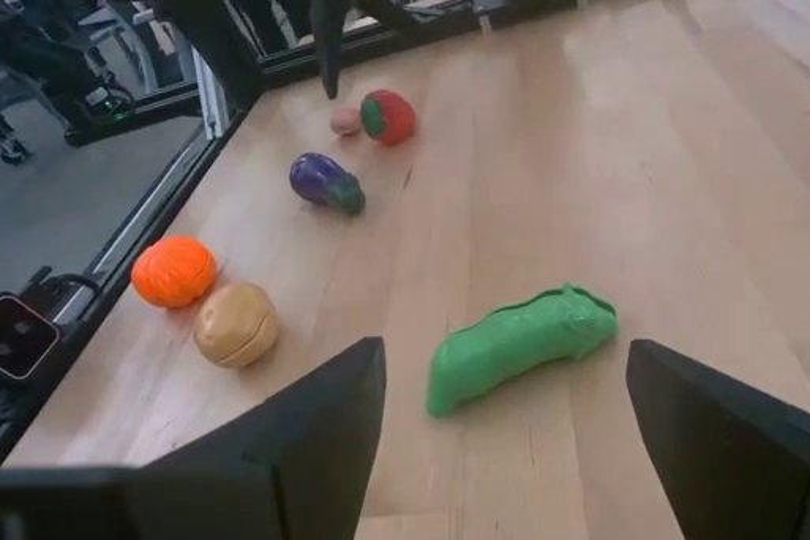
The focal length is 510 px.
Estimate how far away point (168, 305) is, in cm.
35.0
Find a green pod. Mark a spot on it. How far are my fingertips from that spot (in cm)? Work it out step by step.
Where the fingertips would meet: pixel (515, 367), depth ≈ 10.9 cm
Green pod: pixel (518, 348), depth ≈ 22.4 cm
Ahead = object depth − fingertip depth = 22.4 − 10.9 = 11.5 cm
Right of the fingertips ≈ 1.2 cm
Down from the fingertips ≈ 1.1 cm
Straight-line distance = √(ahead² + right² + down²) = √(11.5² + 1.2² + 1.1²) = 11.6 cm
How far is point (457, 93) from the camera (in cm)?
48.7
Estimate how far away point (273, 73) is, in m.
0.64
